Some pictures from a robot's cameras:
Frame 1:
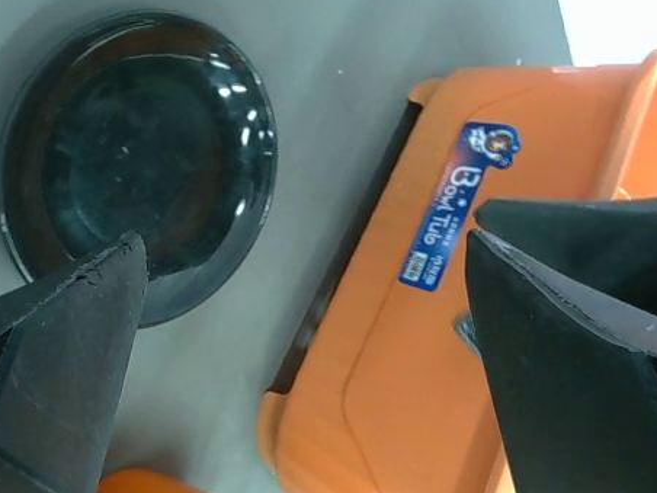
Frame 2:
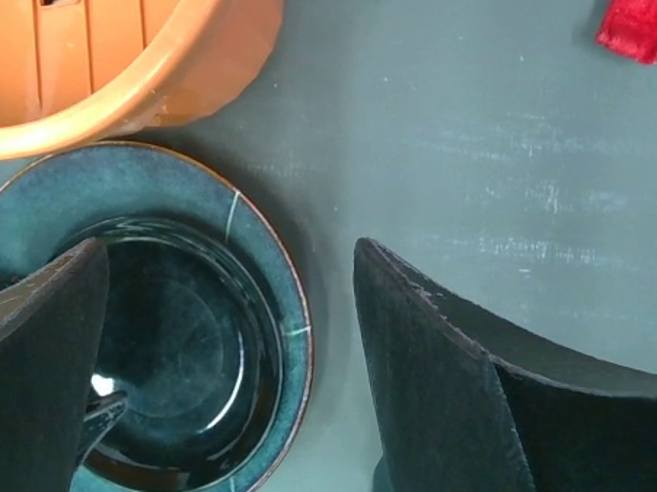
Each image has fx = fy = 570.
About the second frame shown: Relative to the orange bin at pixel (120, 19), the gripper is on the right.
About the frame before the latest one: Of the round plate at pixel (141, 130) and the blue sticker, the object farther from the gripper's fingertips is the blue sticker.
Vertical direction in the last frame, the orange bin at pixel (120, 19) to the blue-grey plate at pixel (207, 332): down.
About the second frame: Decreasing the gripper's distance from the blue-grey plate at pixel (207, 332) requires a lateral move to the left.
